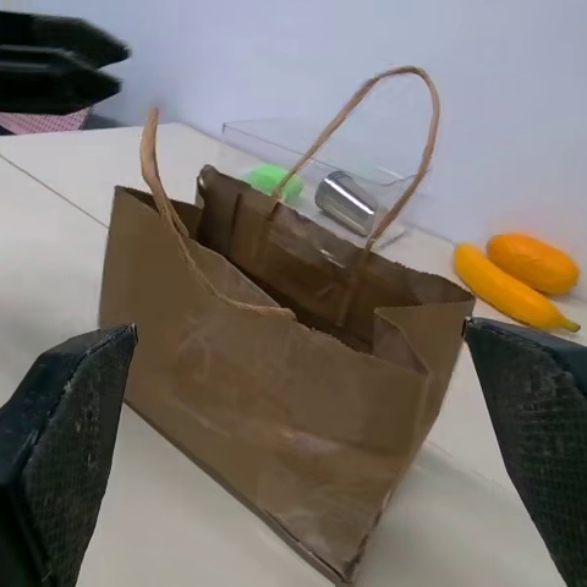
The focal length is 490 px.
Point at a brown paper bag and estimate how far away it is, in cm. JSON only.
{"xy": [303, 400], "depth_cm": 22.7}
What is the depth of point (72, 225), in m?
0.514
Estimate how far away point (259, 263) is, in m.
0.309
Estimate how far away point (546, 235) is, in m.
0.614
